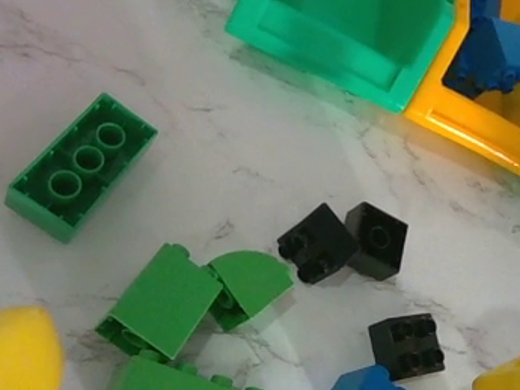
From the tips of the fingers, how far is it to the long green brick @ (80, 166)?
21.2 centimetres
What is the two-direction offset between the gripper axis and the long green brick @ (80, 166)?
12.6 centimetres to the left, 6.2 centimetres down
